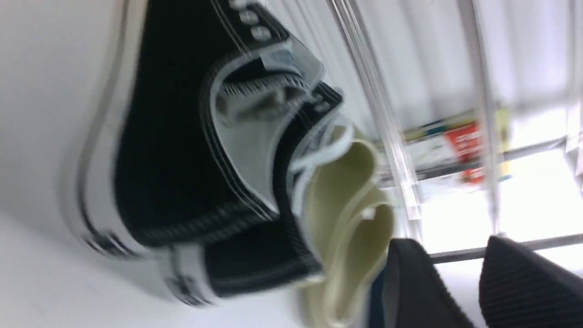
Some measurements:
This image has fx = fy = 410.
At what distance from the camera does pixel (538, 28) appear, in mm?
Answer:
The range from the camera to pixel (538, 28) is 650 mm.
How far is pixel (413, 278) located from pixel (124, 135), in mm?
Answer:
A straight line from pixel (413, 278) to pixel (124, 135) would be 162 mm long.
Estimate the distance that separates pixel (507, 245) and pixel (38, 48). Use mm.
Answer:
Measured in 3D, the distance from pixel (507, 245) to pixel (38, 48) is 199 mm.
